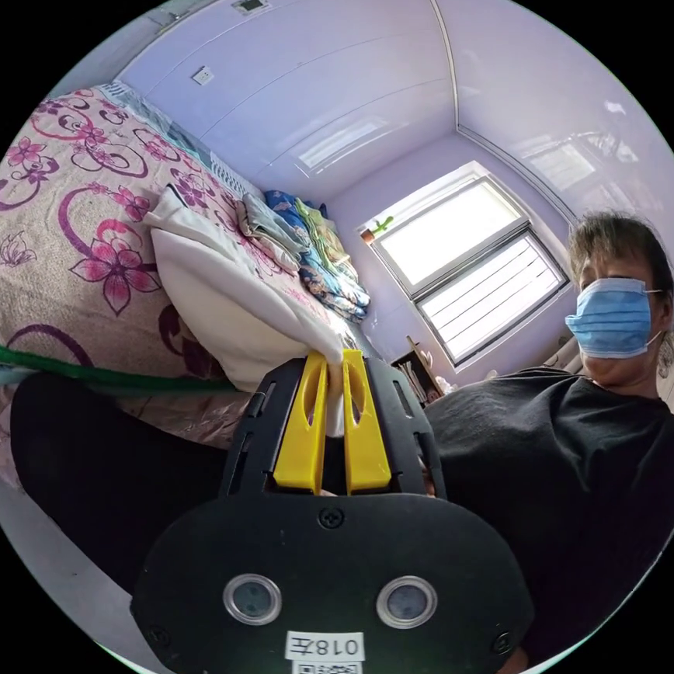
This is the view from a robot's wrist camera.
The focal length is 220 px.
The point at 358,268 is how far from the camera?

Estimated at 225.4cm.

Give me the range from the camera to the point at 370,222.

About 229.0cm from the camera.

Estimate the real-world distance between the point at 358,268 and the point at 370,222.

Looks like 59.4cm.

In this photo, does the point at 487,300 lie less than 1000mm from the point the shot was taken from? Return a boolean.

false

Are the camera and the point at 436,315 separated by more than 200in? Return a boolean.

false

